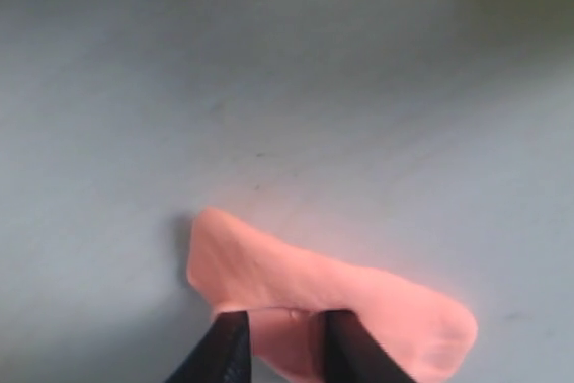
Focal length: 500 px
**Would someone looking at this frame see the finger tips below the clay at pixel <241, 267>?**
Yes.

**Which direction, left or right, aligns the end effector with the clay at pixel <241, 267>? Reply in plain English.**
Compared with the jaws, the clay at pixel <241, 267> is off to the left.

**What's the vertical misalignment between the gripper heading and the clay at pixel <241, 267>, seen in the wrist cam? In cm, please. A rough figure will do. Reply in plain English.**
To bring the jaws onto the clay at pixel <241, 267> vertically in the wrist view, the gripper should travel 2 cm up.

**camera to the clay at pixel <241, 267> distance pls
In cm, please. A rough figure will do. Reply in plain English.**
Measured from the camera, the clay at pixel <241, 267> is 12 cm away.

